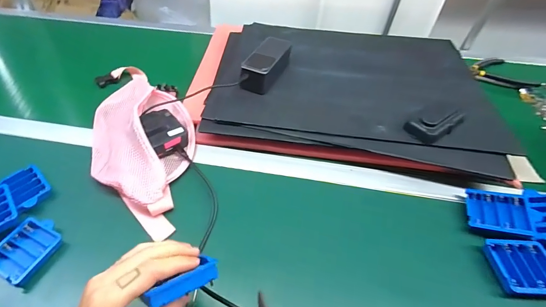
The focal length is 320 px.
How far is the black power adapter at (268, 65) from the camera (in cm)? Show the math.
Opposite edges: (285, 40), (244, 89)
Real size: about 12.6 cm
Apparent size = sqrt((285 - 244)^2 + (89 - 40)^2) = 64 px
Depth = focal length * real size / apparent size = 320 * 12.6 / 64 = 63.0 cm
